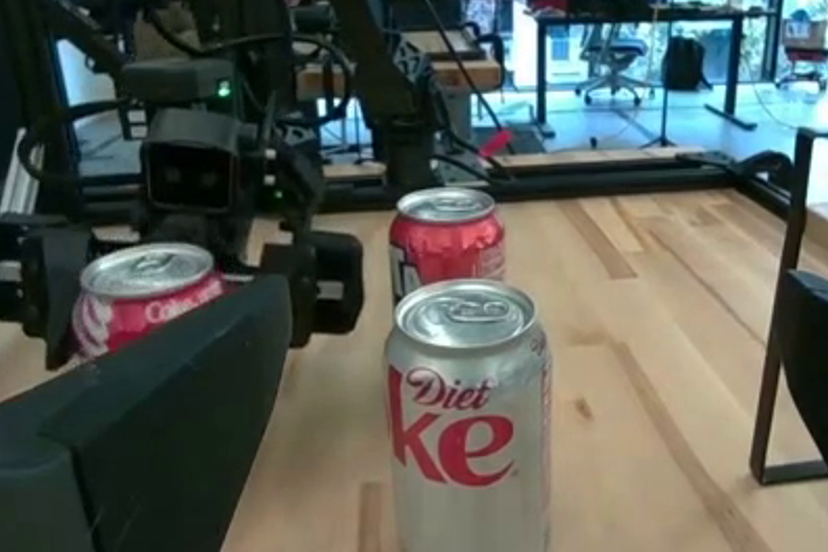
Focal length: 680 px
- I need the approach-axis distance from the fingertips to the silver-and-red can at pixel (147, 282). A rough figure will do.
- 15 centimetres
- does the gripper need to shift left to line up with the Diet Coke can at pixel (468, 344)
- yes
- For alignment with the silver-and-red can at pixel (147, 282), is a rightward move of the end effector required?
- no
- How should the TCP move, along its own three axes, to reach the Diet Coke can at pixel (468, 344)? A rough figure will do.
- left by 2 centimetres, then down by 7 centimetres, then forward by 11 centimetres
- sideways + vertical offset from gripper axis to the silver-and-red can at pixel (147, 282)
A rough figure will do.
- left by 15 centimetres, then down by 7 centimetres
